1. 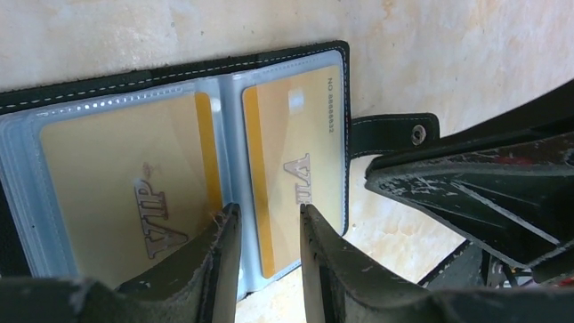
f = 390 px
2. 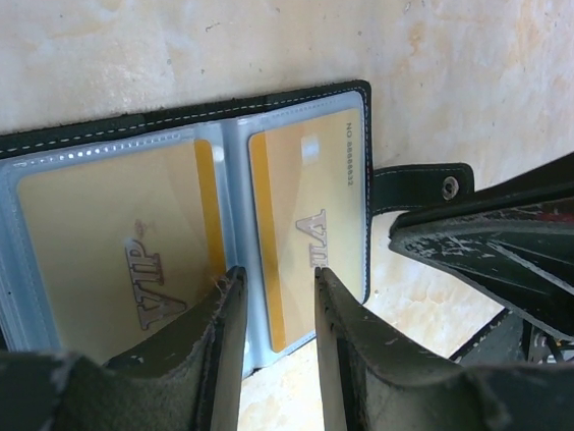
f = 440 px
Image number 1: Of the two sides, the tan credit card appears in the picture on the left.
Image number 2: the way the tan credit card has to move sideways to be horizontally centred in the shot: right.
